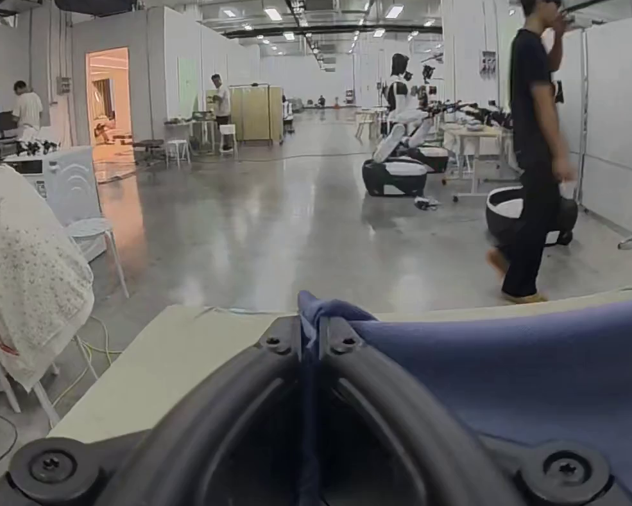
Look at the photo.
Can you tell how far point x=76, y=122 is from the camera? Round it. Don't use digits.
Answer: Six hundred twenty-eight centimetres.
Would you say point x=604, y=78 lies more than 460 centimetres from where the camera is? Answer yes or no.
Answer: No.
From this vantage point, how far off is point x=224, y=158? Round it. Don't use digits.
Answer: Six hundred sixty-three centimetres.
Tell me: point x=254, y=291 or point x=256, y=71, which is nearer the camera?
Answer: Point x=254, y=291.
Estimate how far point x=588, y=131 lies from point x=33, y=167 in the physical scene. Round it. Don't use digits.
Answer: Four hundred fifty-six centimetres.
